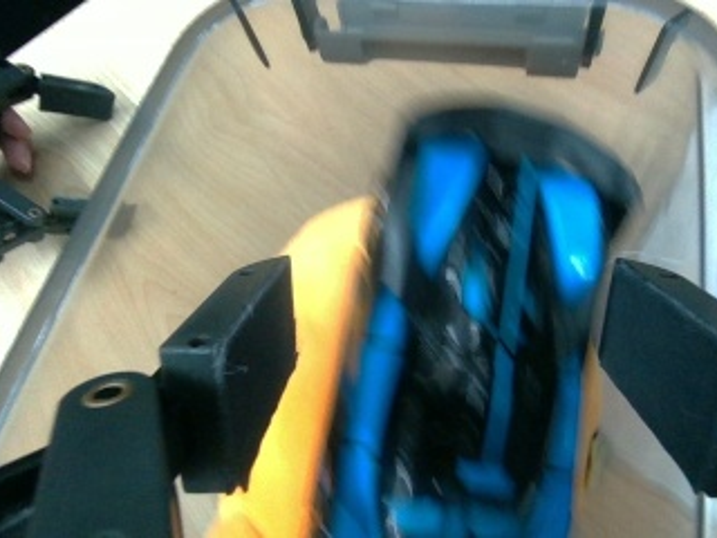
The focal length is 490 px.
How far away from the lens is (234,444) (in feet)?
0.228

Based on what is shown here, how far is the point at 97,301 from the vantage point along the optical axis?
0.290 meters

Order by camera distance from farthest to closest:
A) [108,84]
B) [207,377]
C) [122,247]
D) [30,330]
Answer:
[108,84] > [122,247] > [30,330] > [207,377]

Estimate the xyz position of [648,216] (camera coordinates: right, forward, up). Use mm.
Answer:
(146, 232, 26)

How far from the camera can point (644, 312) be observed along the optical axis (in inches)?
3.13

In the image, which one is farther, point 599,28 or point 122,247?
point 122,247

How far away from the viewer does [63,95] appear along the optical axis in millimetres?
321

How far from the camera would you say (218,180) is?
0.303 meters

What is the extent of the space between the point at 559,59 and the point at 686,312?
0.103 metres

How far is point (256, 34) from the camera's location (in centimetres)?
16.9

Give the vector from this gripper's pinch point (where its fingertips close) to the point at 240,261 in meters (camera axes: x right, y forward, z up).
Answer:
(-0.083, 0.167, 0.011)

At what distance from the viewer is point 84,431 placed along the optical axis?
5.7cm

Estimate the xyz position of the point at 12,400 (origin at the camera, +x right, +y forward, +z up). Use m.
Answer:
(-0.083, 0.124, -0.031)

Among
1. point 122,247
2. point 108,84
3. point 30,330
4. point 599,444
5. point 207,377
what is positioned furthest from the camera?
point 108,84

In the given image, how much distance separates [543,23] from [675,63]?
0.124ft

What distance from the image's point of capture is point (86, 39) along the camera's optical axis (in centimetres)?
38.5

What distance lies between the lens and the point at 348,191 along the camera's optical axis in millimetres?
278

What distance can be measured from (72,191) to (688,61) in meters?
0.339

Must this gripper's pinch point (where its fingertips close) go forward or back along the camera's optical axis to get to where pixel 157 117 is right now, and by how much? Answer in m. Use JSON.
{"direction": "forward", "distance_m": 0.037}

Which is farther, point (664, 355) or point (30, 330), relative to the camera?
point (30, 330)

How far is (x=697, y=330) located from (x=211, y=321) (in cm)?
7.1

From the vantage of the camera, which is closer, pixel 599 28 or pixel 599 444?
pixel 599 28

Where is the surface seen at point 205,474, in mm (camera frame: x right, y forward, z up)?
(-21, 70, -29)

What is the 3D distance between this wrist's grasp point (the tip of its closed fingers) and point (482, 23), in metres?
0.090

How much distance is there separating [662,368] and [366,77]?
0.274m

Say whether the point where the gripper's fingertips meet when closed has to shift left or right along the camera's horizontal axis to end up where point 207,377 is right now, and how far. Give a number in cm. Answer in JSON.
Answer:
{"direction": "left", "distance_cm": 3.8}

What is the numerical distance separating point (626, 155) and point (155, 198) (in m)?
0.274
